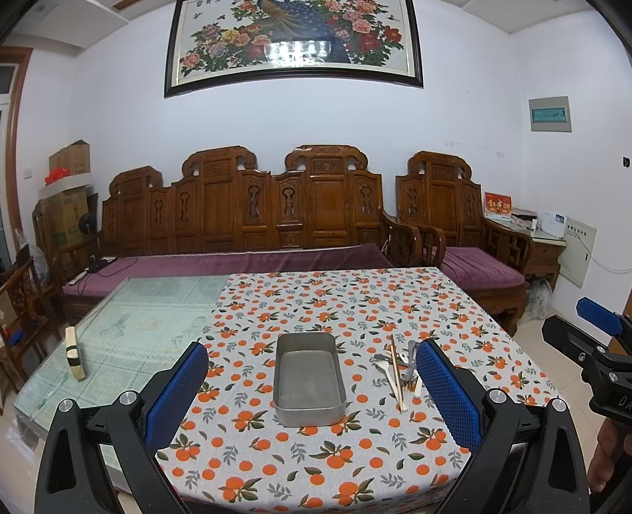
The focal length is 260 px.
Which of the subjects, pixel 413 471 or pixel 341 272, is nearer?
pixel 413 471

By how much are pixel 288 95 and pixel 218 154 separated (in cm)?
59.5

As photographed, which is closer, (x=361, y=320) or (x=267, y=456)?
(x=267, y=456)

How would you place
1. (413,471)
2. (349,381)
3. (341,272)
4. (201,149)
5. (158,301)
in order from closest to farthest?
1. (413,471)
2. (349,381)
3. (158,301)
4. (341,272)
5. (201,149)

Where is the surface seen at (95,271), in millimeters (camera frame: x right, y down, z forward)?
(-1478, 71, 1255)

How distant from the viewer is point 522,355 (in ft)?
1.531

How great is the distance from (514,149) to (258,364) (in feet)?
7.748

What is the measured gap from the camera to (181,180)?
1529 mm

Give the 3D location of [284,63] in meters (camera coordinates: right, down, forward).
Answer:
(-0.199, -1.284, 1.342)

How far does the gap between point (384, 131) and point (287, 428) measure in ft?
5.562

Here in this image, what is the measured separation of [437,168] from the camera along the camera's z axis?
157.2 cm

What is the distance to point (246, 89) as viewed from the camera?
139.7 cm

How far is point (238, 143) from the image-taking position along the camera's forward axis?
1514 millimetres

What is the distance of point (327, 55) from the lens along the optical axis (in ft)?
4.363

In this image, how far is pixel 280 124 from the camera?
58.73 inches

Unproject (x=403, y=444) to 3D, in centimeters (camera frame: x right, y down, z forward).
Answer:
(14.6, 30.4, 32.1)

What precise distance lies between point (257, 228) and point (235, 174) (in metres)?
0.384

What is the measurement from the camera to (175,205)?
154.5 cm

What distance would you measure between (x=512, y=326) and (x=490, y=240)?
0.617 meters

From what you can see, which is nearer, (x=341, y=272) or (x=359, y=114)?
(x=341, y=272)

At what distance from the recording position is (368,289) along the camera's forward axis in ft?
2.782

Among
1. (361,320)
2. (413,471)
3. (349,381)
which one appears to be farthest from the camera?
(361,320)

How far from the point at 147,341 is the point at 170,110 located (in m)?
1.623
